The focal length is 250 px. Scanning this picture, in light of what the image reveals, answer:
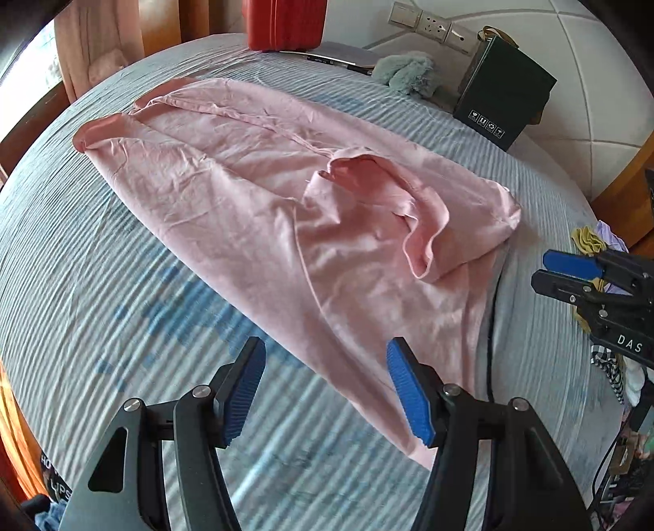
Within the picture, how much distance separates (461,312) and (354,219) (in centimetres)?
9.3

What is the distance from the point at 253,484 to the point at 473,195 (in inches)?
10.84

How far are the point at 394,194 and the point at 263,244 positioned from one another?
0.311 ft

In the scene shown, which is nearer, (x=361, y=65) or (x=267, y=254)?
(x=267, y=254)

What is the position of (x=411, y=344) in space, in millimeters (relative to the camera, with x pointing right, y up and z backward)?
(50, -37, -135)

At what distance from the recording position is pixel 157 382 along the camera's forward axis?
116 millimetres

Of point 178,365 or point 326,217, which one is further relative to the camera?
point 326,217

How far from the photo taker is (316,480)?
105 millimetres

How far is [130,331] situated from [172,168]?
5.28 inches

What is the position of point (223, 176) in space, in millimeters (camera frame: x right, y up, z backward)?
(-73, 74, -163)

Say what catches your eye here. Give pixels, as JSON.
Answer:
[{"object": "dark cable", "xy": [490, 326]}]

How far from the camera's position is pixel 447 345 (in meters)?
0.140

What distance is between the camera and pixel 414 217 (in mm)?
156

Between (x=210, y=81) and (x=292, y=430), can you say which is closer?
(x=292, y=430)

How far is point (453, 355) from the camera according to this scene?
138 millimetres

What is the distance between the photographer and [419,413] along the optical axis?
71 mm

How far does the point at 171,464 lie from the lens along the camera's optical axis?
0.094 m

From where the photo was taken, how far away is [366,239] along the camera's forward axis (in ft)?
0.512
